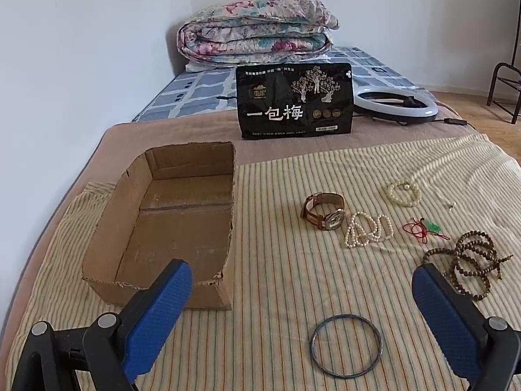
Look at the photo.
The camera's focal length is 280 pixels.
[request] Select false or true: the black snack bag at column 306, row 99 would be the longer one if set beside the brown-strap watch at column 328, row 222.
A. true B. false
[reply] A.
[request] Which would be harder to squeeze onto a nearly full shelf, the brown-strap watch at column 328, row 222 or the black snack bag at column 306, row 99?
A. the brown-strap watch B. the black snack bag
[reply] B.
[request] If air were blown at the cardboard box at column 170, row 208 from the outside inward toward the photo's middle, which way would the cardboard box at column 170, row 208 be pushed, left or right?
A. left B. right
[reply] B.
